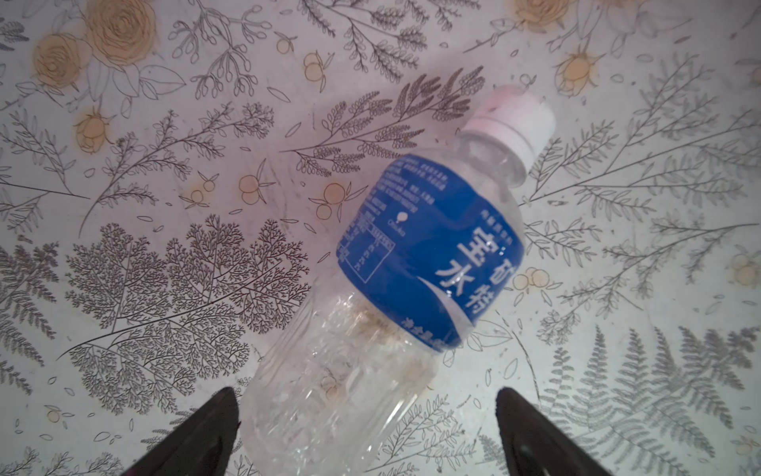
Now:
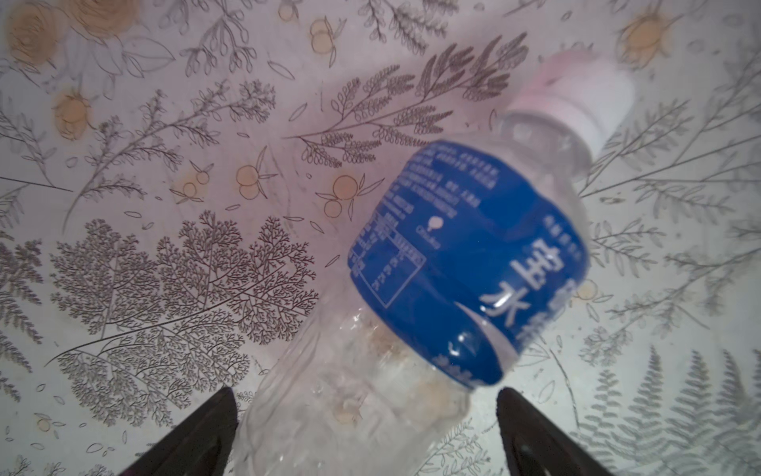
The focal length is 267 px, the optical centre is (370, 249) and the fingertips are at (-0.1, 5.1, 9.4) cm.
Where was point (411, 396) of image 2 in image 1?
[388, 359]
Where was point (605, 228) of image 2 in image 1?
[553, 226]
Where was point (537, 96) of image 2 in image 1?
[483, 120]
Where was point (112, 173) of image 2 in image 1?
[127, 182]
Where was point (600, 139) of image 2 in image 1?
[530, 154]
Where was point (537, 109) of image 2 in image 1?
[482, 131]
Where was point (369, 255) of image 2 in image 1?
[352, 244]
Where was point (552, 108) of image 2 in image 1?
[493, 130]
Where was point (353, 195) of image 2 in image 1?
[341, 200]
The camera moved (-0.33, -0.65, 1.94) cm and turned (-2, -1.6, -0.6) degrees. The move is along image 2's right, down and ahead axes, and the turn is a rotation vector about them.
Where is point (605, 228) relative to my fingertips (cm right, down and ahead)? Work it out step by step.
Match in image 1: (553, 226)
Lens distortion: small
With the camera's turn undone = (553, 226) rotated by (2, 1.6, 0.6) degrees = (565, 218)
Parallax in x = 565 - 605 = -40 px
Pixels from centre = 565 - 370 = 195 px
Depth = (focal length × move right - pixels from centre × move ahead) / parallax = (267 × (-0.33) - 195 × 1.94) / (-40) = (-88.11 - 378.3) / (-40) = -466.41 / (-40) = 11.7 cm
Right of the camera = (x - centre x) × depth / focal length = (605 - 370) × 11.7 / 267 = 10.3 cm
Down from the camera = (y - centre y) × depth / focal length = (228 - 249) × 11.7 / 267 = -0.9 cm
From the fingertips = (right, down, depth) - fingertips = (10.3, -0.9, 11.7) - (-0.1, 5.1, 9.4) = (10.4, -6.0, 2.3) cm
If I closed now, would that point be between the fingertips? no
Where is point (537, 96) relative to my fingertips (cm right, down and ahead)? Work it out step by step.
Match in image 1: (483, 120)
Lens distortion: small
With the camera's turn undone = (483, 120) rotated by (2, 1.6, 0.6) degrees = (495, 108)
Parallax in x = 495 - 537 = -42 px
Pixels from centre = 495 - 370 = 125 px
Depth = (focal length × move right - pixels from centre × move ahead) / parallax = (267 × (-0.33) - 125 × 1.94) / (-42) = (-88.11 - 242.5) / (-42) = -330.61 / (-42) = 7.9 cm
Right of the camera ≈ 5.0 cm
Down from the camera ≈ -4.2 cm
From the fingertips = (right, down, depth) - fingertips = (5.0, -4.2, 7.9) - (-0.1, 5.1, 9.4) = (5.1, -9.3, -1.5) cm
If I closed now, would that point be between the fingertips? no
